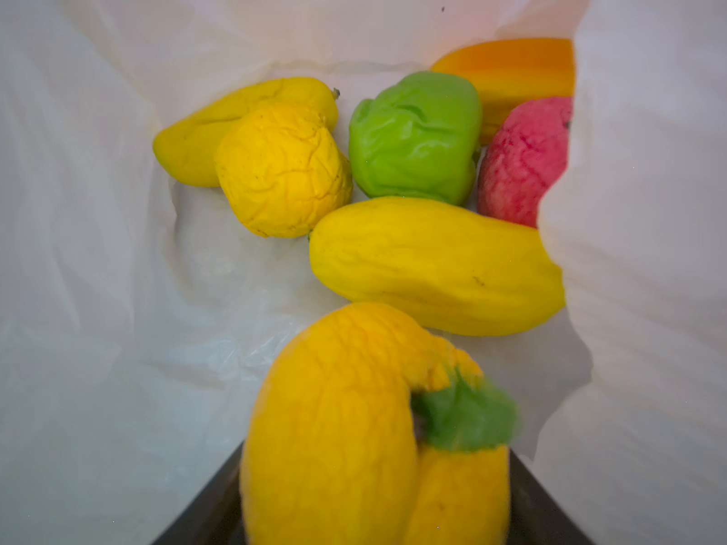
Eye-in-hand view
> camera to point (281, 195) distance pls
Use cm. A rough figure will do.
The camera is 15 centimeters from point (281, 195).
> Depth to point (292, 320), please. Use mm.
About 175 millimeters from the camera.
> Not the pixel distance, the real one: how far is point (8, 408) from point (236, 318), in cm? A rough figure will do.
Around 14 centimeters.
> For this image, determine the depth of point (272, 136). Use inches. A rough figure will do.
Close to 6 inches.
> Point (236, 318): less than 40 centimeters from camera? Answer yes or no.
yes
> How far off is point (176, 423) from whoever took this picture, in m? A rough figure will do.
Somewhere near 0.16 meters.
